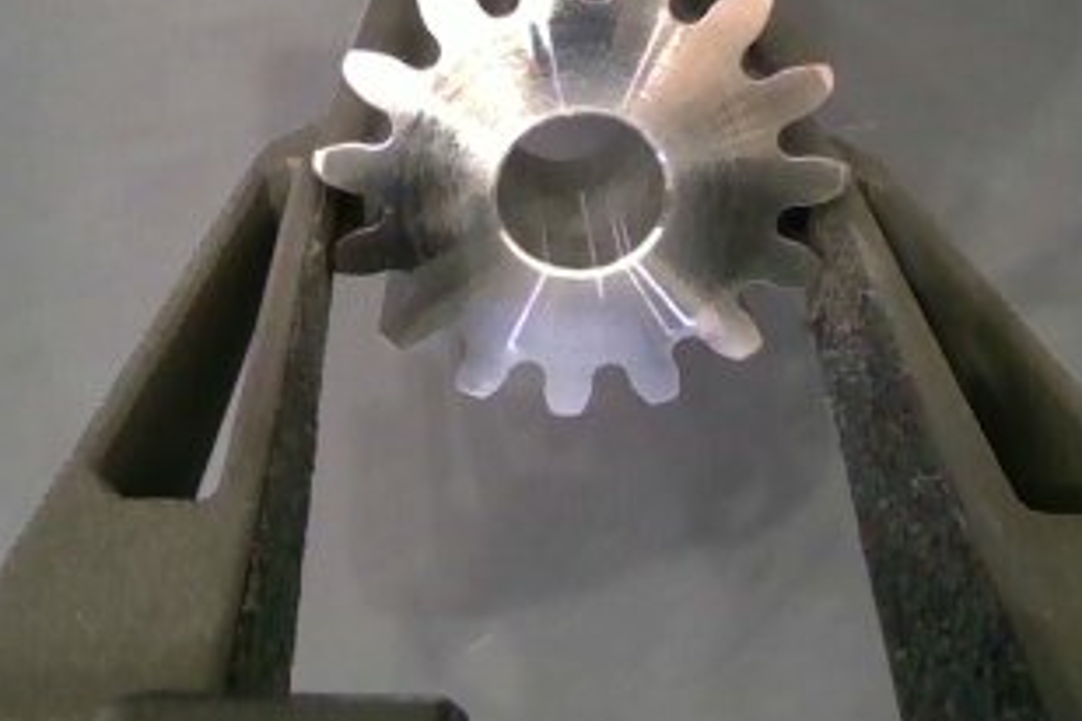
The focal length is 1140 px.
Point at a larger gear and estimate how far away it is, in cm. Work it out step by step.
Position in the image: (583, 253)
Opposite edges: (407, 245), (818, 67)
Span in pixels = sqrt((818 - 407)^2 + (245 - 67)^2) = 448 px
Real span: about 4.1 cm
Depth = focal length * real span / span in pixels = 1140 * 4.1 / 448 = 10.4 cm
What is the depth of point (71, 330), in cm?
21.2
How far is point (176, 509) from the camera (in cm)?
7.5
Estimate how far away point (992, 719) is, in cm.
7.3
